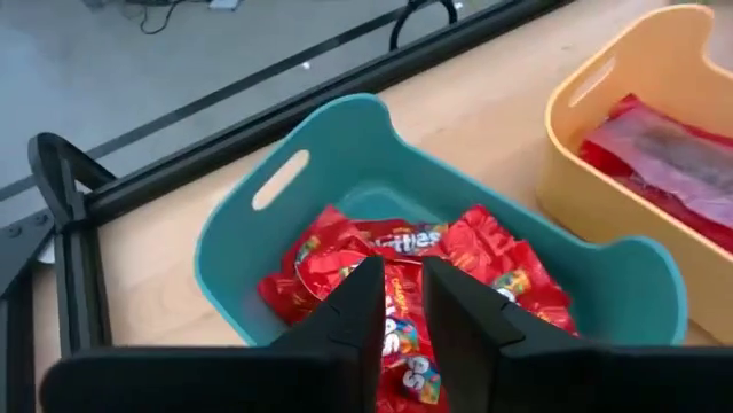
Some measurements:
Measured only along the gripper's pointing direction, how far away from the fingertips is the teal bin seen at (257, 218)? In centimetres, please.
10.8 cm
distance left right from fingers to the teal bin seen at (257, 218)? In centimetres, please.
left: 7.7 cm
